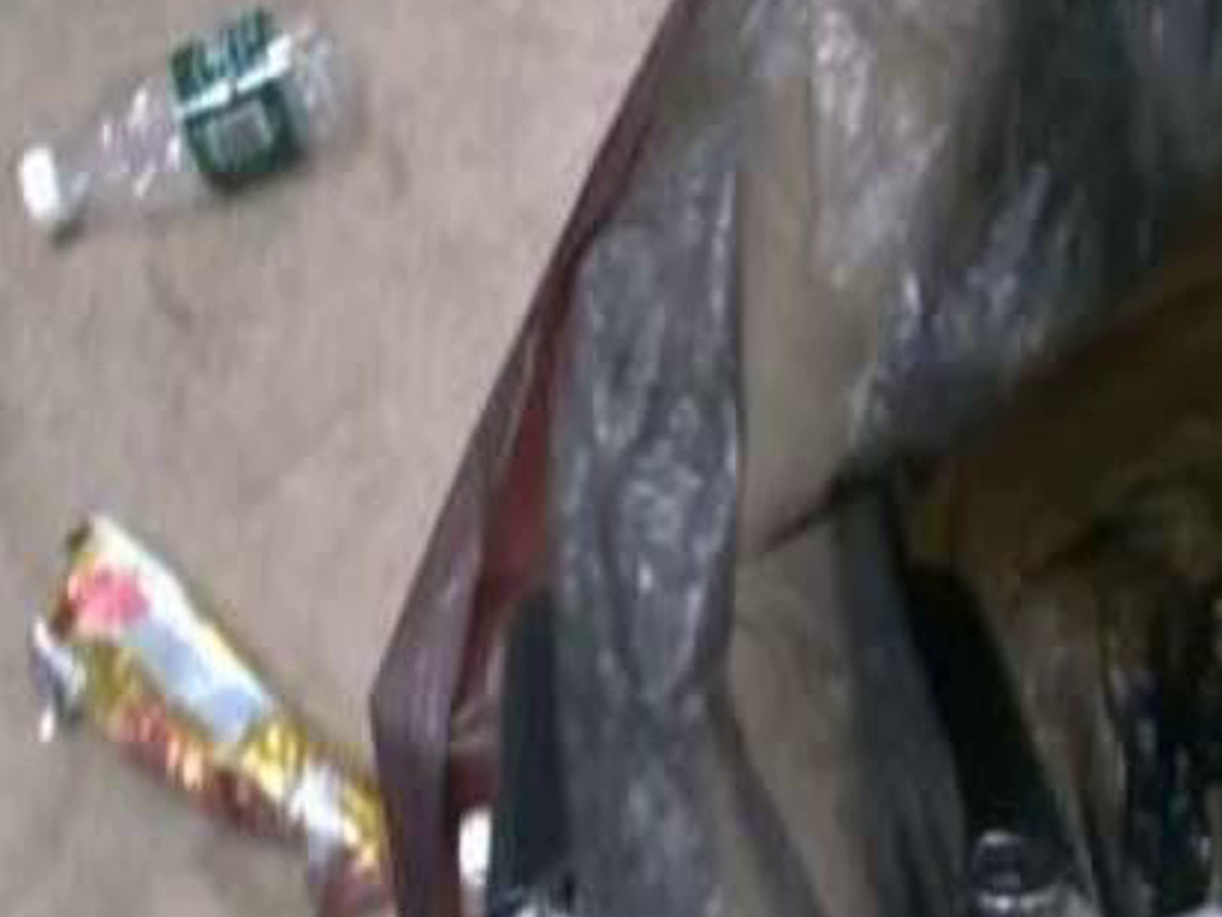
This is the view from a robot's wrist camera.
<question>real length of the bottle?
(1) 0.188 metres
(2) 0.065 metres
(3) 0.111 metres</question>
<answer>1</answer>
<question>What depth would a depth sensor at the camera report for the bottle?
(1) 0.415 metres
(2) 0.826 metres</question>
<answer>2</answer>
